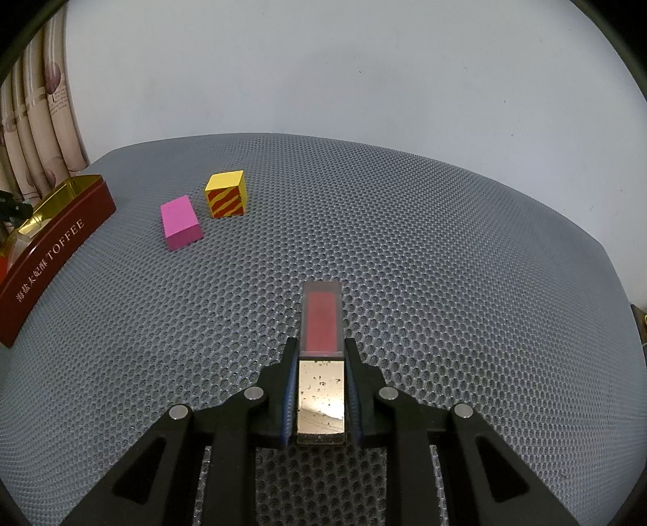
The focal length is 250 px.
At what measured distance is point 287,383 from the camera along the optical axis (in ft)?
0.282

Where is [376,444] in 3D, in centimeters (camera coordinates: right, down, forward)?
(1.7, 5.8, 6.4)

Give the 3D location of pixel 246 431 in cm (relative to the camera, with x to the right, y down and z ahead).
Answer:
(-2.2, 4.9, 5.8)

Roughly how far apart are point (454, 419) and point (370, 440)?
28 millimetres

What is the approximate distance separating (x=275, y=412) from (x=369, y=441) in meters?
0.032

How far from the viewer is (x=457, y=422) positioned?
0.059 metres

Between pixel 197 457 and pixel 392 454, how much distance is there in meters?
0.060

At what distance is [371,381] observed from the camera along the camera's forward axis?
8.8 cm

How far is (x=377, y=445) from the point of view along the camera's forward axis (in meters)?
0.064

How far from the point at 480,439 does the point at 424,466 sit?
0.023m

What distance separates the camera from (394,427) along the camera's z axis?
6.2 cm

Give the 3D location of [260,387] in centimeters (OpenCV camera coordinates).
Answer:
(-2.2, 4.4, 8.0)

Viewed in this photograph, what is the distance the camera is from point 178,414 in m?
0.060

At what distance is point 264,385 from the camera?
0.085 m

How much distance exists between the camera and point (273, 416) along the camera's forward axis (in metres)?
0.070

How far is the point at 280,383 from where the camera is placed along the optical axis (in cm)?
8.6
